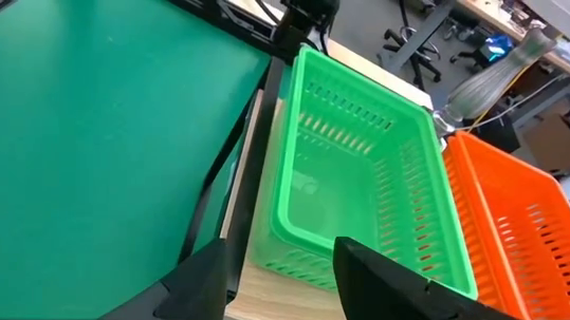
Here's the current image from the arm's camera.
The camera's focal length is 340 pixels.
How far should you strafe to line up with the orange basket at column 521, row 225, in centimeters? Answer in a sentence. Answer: The side-to-side move that centers the gripper on the orange basket at column 521, row 225 is 22 cm to the right.
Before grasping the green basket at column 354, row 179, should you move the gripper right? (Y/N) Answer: Y
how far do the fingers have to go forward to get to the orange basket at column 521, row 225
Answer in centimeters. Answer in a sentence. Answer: In the gripper's forward direction, the gap from the tips to the orange basket at column 521, row 225 measures 16 cm.
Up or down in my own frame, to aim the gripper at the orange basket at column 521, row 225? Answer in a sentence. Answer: For pointing at the orange basket at column 521, row 225, the required vertical shift in the tool frame is down.
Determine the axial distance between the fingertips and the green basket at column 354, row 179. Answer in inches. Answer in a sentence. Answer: The axial distance from the jaws to the green basket at column 354, row 179 is 6 in.
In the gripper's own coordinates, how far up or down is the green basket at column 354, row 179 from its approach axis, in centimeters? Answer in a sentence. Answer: The up/down offset of the green basket at column 354, row 179 from the tool axis, in the gripper's frame, is 3 cm down.
